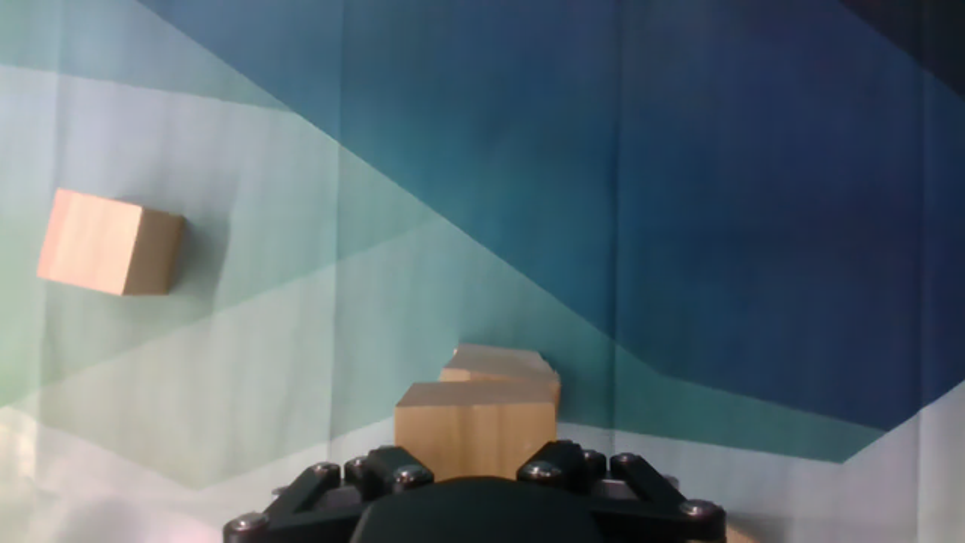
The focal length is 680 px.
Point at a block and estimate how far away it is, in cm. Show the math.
Pixel: (109, 254)
Edges: (101, 290), (120, 203)
Size in the image = √((120 - 101)² + (290 - 203)²) = 89 px
Actual size ≈ 5.8 cm
Depth = focal length · actual size / size in the image = 680 · 5.8 / 89 = 44.3 cm
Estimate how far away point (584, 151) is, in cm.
50.1
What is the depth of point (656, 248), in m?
0.50
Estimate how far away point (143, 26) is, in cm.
51.3
